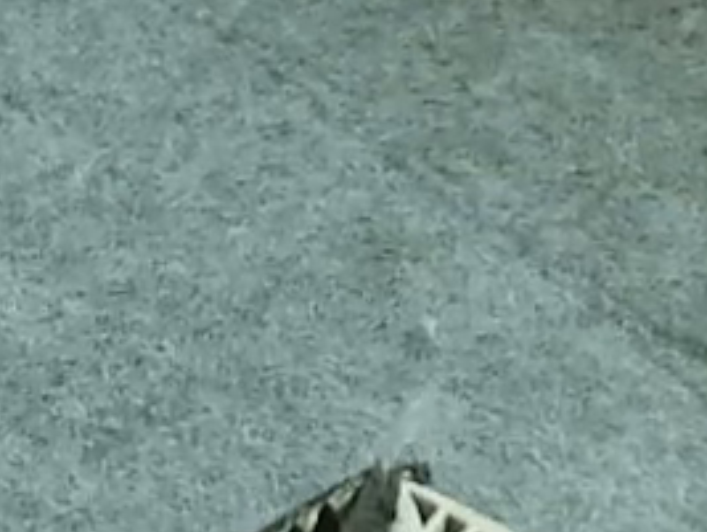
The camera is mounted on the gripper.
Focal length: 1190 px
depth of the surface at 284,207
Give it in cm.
About 27.0 cm
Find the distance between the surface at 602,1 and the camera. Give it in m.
About 0.301 m
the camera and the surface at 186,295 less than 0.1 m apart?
No
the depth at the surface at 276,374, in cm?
About 24.7 cm
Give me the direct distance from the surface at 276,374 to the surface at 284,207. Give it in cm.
About 4.2 cm
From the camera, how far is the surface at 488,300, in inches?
About 10.0 in
